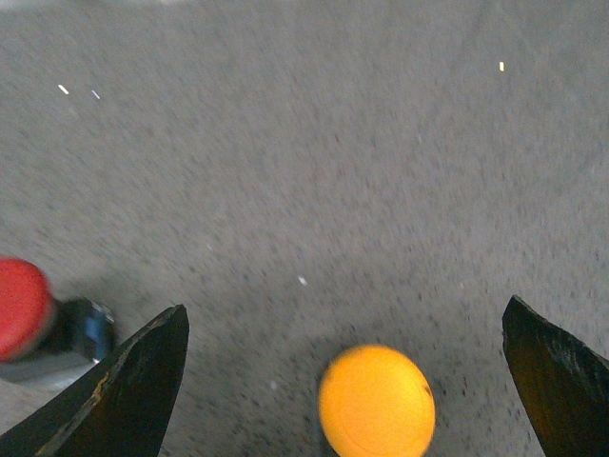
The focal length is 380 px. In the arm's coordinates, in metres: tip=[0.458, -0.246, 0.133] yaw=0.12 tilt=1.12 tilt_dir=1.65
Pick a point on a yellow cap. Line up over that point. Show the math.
Yellow cap: at (377, 409)
Spot straight below the gripper: (297, 396)
Gap right in the image ≈ 0.020 m
Gap up in the image ≈ -0.017 m
Image right, in the arm's axes = (cos(yaw), sin(yaw)) = (cos(0.12), sin(0.12)) = (0.993, 0.120)
Image up, in the arm's axes = (-sin(yaw), cos(yaw)) = (-0.120, 0.993)
Move = gap right * image right + gap up * image up = 0.020 * (0.993, 0.120) + (-0.017) * (-0.120, 0.993) = (0.022, -0.014) m
Target = tip + move = (0.458, -0.246) + (0.022, -0.014) = (0.480, -0.260) m
Length of the move = sqrt(0.022^2 + (-0.014)^2) = 0.026 m
Lined up before moving (within 0.02 m)? 0.026 >= 0.02, so no
